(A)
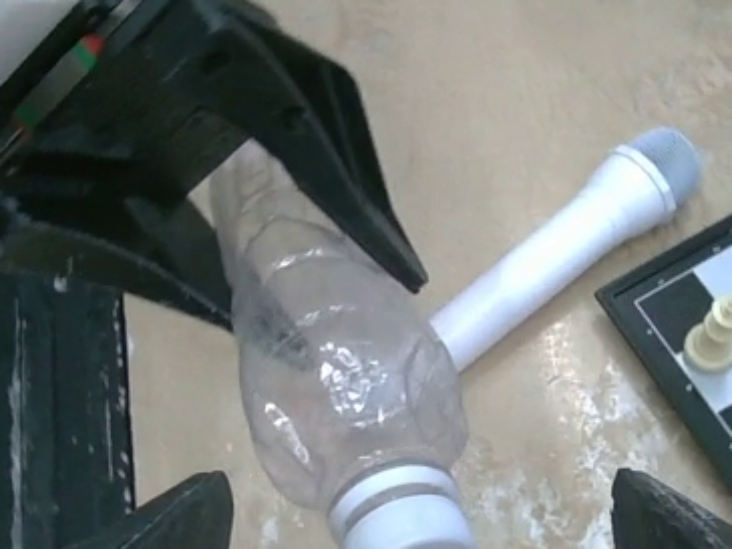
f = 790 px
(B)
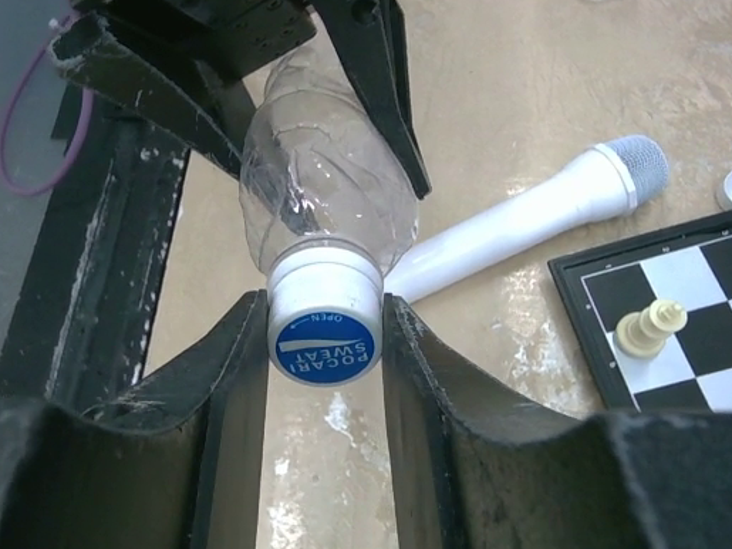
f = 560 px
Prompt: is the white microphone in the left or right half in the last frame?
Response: Right.

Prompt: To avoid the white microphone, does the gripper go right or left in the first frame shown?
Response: Left.

